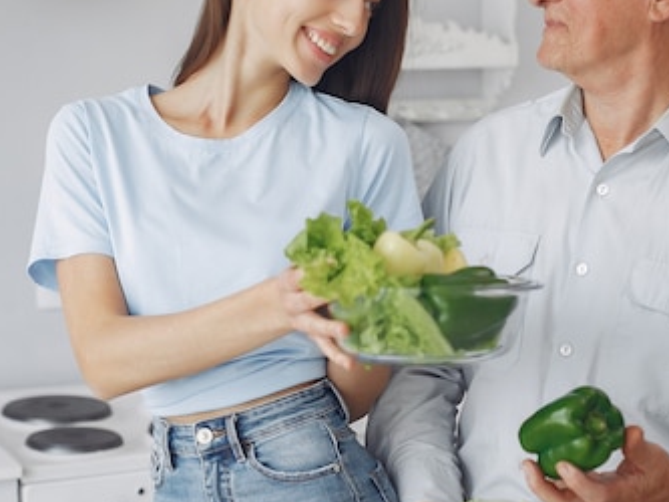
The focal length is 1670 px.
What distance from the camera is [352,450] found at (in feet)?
6.07

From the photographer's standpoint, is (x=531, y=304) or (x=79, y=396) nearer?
(x=531, y=304)

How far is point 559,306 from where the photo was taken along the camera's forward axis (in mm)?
1936

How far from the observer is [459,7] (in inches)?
145

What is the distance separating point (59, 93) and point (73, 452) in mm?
820

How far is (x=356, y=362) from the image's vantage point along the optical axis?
178 cm

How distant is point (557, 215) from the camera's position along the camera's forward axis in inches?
77.0

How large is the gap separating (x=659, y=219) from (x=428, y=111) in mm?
1715

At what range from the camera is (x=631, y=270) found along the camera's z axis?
75.2 inches

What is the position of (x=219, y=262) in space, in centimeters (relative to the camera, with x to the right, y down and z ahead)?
(-12, 1, 180)

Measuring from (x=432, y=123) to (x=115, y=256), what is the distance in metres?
1.90

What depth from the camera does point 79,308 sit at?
180 centimetres

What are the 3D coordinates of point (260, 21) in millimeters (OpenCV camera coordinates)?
(-83, -256, 1858)

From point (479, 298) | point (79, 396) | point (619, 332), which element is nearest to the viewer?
point (479, 298)

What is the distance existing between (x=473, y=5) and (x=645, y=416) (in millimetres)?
1939

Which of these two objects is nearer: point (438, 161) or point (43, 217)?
point (43, 217)

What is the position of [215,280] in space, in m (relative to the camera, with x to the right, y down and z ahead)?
(-0.13, 0.03, 1.80)

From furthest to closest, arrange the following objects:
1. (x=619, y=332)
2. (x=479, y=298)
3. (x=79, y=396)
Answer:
(x=79, y=396), (x=619, y=332), (x=479, y=298)

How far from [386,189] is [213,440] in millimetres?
342

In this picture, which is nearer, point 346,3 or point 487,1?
point 346,3

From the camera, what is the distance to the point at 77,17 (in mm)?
3376

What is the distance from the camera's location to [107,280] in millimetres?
1805

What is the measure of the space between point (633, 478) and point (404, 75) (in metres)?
2.02
